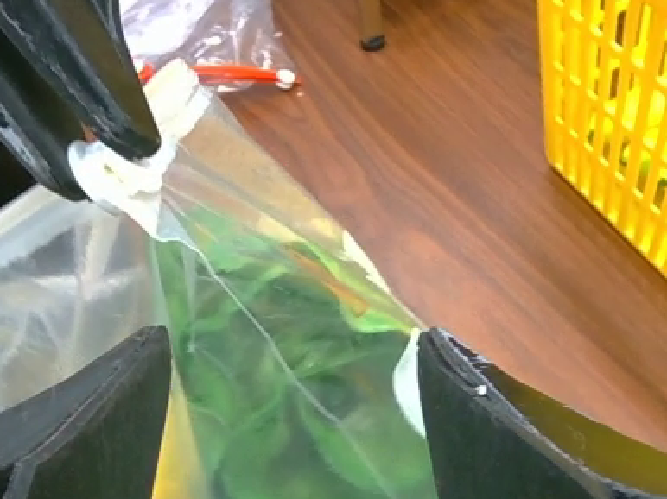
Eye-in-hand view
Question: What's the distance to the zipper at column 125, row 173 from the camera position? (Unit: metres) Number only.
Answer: 0.114

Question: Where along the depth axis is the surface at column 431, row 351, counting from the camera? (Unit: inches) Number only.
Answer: 5.2

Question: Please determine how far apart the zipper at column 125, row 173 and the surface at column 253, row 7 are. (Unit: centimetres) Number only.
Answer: 57.5

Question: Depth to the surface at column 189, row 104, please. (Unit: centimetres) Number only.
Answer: 13.1

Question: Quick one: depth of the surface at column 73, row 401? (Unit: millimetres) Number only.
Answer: 96

